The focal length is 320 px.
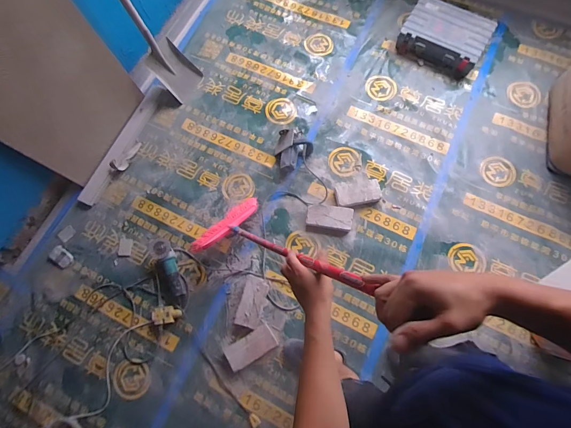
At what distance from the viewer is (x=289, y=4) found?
1.914m

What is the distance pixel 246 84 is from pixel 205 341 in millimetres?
1352

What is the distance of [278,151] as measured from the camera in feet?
5.187

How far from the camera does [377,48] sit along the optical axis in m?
1.776

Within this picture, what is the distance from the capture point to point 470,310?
1.064 ft

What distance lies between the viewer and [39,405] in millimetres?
1293

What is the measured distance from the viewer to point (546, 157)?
1.547 metres

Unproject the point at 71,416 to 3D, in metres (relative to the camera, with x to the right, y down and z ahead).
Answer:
(-0.843, 0.796, 1.241)

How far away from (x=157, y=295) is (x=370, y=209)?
107.8 cm

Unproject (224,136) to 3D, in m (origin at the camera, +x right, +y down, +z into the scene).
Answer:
(-0.323, -0.415, 1.680)

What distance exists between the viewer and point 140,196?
5.238 ft

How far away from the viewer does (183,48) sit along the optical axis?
5.871 feet

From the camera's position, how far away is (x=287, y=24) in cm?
187.0

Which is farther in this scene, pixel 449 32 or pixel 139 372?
pixel 449 32

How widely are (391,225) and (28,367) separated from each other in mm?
1729

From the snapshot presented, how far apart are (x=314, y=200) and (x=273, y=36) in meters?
1.036

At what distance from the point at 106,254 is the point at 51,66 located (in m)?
0.965

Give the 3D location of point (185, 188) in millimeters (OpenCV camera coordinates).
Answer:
(-509, -130, 1609)

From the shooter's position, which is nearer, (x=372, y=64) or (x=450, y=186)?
(x=450, y=186)

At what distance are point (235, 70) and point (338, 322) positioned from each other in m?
1.448

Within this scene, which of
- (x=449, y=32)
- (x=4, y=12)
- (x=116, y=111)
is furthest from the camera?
(x=116, y=111)

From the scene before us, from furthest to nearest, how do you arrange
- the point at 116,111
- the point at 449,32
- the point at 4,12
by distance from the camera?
the point at 116,111 > the point at 449,32 > the point at 4,12

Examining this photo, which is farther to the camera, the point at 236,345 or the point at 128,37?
the point at 128,37
